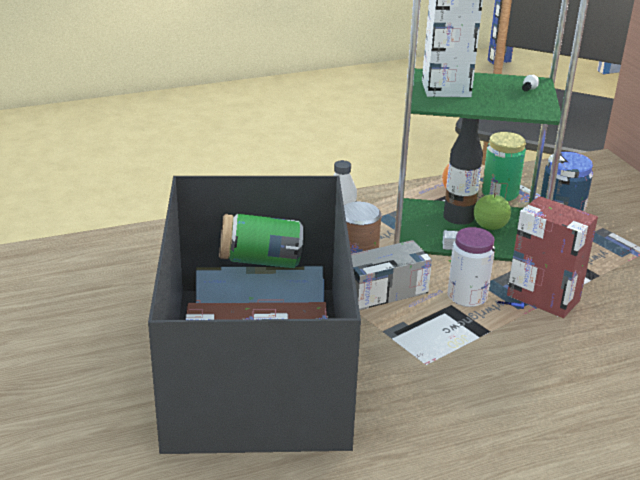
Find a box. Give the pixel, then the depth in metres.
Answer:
(259, 284), 1.455 metres

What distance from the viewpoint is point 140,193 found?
320.5 cm

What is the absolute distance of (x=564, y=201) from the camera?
1.722 m

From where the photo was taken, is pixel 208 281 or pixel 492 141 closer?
pixel 208 281

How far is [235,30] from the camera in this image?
396.7cm

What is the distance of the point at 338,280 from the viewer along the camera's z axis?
1.448 meters

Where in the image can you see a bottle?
(463, 174)

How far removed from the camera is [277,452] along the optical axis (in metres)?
1.261

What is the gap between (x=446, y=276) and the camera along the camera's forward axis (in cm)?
163.4

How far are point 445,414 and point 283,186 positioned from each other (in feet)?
1.417

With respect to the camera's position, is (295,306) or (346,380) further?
(295,306)

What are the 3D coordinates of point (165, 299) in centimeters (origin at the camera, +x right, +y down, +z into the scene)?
(-21.4, 8.3, 129.8)

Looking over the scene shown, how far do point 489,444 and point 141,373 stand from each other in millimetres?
516

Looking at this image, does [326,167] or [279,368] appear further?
[326,167]

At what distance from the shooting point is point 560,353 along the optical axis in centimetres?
146.0

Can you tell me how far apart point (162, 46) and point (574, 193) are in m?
2.542

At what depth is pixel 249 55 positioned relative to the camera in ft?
13.286

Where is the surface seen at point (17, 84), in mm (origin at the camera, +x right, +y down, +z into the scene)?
(-1206, -620, 3728)

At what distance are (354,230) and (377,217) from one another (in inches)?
1.80
